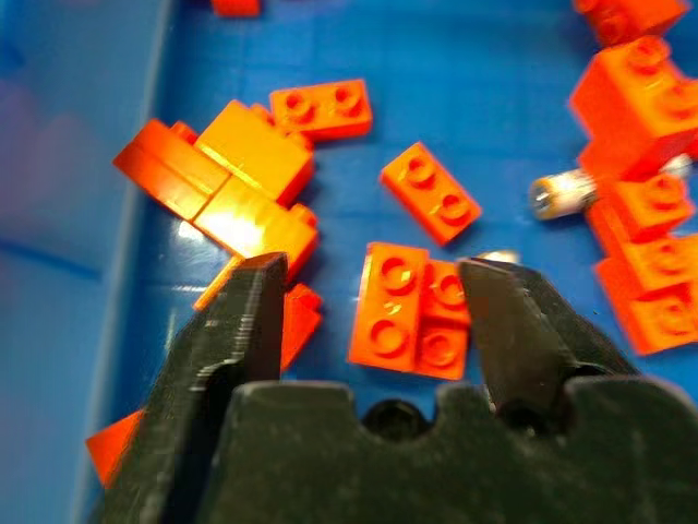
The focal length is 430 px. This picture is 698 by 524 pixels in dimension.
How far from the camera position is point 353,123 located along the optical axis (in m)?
0.14

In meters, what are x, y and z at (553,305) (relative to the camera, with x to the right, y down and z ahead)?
(0.038, 0.008, 0.077)

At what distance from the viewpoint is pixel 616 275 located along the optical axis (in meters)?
0.13

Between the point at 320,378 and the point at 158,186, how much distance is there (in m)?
0.07

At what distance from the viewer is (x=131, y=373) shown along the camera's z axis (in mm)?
116

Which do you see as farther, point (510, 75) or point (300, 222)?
point (510, 75)

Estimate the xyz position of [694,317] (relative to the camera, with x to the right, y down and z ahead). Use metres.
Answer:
(0.099, 0.016, 0.120)

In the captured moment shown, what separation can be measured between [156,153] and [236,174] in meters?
0.02

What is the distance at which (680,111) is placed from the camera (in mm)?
109

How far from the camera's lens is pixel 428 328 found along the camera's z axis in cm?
11.6

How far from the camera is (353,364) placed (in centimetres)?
12.4

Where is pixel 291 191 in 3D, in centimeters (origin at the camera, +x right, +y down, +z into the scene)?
(-1.5, -2.1, 12.7)

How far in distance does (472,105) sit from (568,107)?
0.116 ft

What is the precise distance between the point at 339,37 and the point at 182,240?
0.09m

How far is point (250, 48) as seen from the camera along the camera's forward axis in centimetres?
15.0

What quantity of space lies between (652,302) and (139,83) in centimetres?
17.2

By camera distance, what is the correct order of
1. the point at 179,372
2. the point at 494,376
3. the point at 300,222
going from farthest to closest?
the point at 300,222
the point at 494,376
the point at 179,372

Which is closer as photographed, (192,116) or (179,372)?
(179,372)

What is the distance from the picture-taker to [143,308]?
0.12 m

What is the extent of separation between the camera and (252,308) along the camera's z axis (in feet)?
0.25

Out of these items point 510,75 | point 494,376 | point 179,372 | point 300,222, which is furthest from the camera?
point 510,75

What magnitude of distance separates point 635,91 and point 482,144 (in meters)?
0.04
